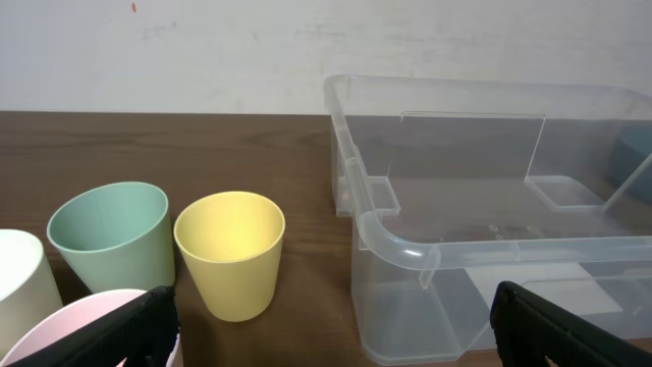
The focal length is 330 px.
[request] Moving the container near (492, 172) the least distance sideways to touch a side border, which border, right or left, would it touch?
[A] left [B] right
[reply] [B]
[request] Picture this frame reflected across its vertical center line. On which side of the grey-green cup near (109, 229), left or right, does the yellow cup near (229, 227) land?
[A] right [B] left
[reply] [B]
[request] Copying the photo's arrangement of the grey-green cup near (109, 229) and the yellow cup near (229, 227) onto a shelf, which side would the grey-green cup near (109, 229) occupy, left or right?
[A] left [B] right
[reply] [A]
